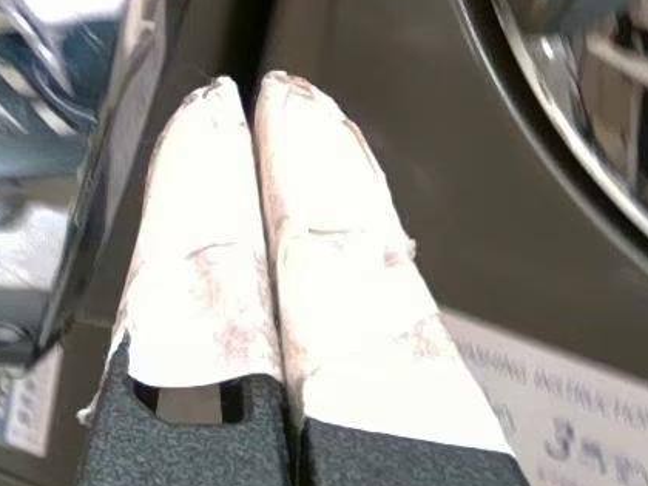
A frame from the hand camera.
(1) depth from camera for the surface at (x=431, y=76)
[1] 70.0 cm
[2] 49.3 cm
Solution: 2
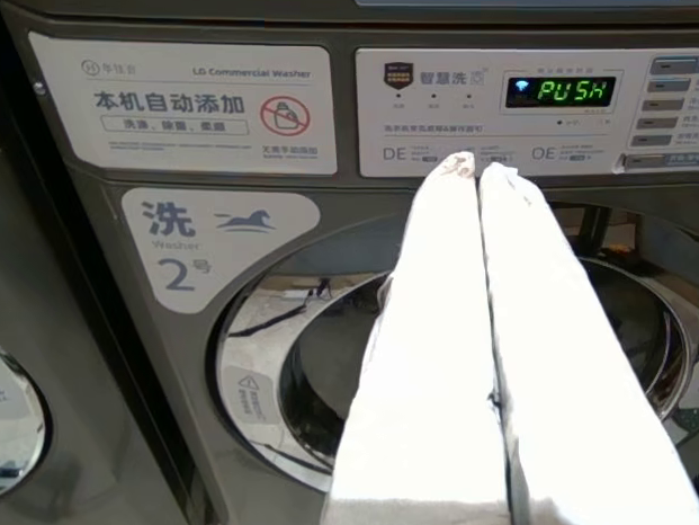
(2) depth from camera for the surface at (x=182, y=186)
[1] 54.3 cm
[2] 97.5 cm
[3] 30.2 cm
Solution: 1
